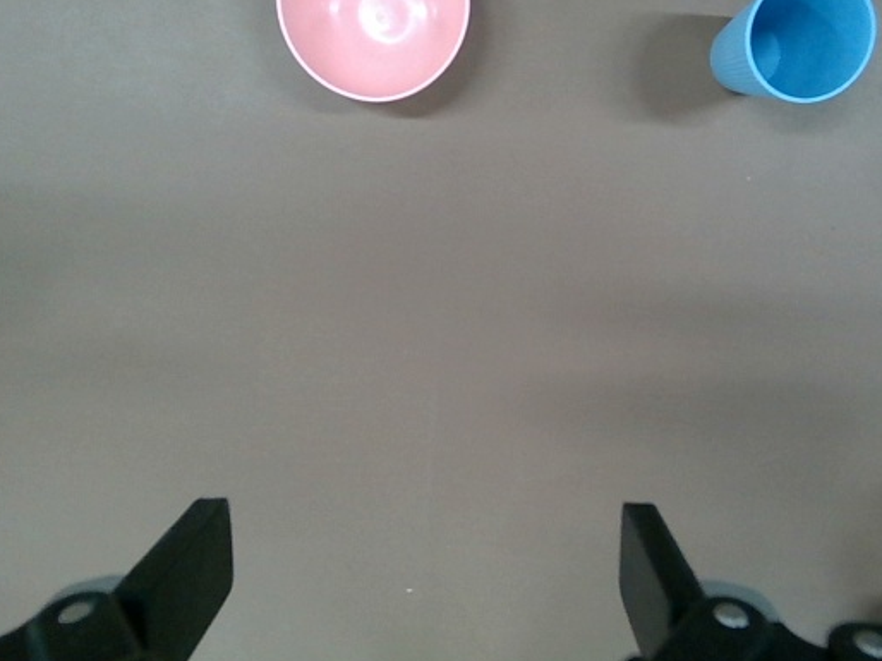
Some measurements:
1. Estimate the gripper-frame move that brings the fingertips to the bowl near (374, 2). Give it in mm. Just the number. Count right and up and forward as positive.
-62, +226, +366
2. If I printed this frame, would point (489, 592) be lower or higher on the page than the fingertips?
lower
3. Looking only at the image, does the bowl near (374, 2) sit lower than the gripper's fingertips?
no
